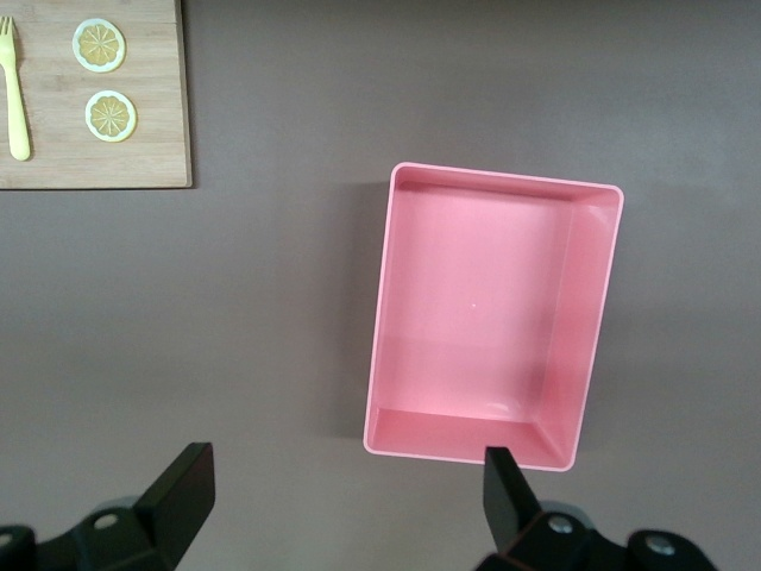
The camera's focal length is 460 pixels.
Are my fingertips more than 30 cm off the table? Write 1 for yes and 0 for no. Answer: 1.
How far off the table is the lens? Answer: 58.1 cm.
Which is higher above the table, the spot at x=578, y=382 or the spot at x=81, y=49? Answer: The spot at x=578, y=382.
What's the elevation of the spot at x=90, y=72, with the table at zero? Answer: 1.5 cm.
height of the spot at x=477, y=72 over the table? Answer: 0.0 cm.
